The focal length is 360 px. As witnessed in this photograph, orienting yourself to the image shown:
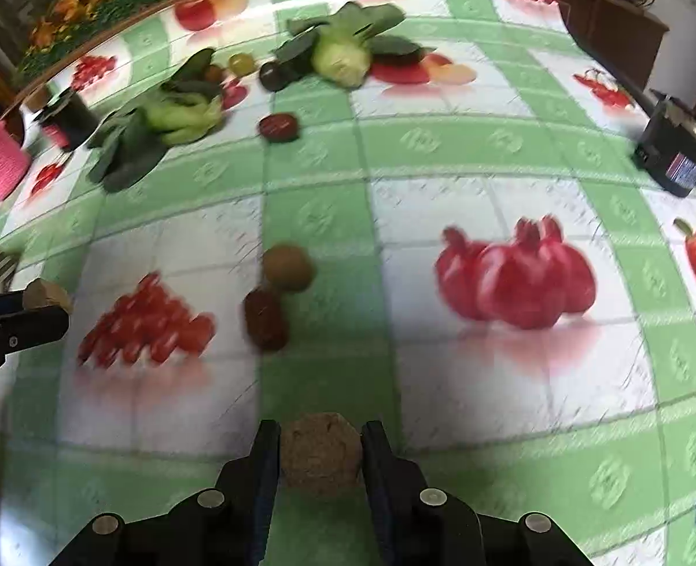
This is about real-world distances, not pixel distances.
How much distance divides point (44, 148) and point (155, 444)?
44.6 cm

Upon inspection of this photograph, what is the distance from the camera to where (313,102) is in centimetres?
24.1

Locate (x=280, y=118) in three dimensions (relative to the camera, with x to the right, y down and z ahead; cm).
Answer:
(-4.0, -10.5, 20.7)

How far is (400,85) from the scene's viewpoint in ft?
0.80

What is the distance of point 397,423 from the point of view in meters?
0.13

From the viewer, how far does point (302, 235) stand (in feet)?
0.59

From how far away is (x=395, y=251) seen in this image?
17.0 centimetres

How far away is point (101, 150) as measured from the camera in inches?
9.73

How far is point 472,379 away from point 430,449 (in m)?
0.03

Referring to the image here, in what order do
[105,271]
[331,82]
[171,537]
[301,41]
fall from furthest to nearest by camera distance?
[331,82], [301,41], [105,271], [171,537]

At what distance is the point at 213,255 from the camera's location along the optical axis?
0.18m

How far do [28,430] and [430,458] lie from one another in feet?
0.78

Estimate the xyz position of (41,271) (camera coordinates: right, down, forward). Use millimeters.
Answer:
(-237, -21, 203)

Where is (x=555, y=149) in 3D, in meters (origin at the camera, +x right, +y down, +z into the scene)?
(0.140, -0.095, 0.200)

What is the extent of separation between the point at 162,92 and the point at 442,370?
0.28 meters

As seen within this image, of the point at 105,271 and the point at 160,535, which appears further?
the point at 105,271

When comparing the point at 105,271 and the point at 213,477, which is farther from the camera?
the point at 105,271

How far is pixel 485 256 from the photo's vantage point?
165 millimetres

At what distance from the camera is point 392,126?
0.22 meters

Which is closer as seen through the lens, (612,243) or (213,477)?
(213,477)

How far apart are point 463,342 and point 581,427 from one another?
2.67 inches

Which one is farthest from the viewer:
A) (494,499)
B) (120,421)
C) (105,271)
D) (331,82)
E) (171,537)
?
(331,82)

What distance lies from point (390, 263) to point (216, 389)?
98 millimetres
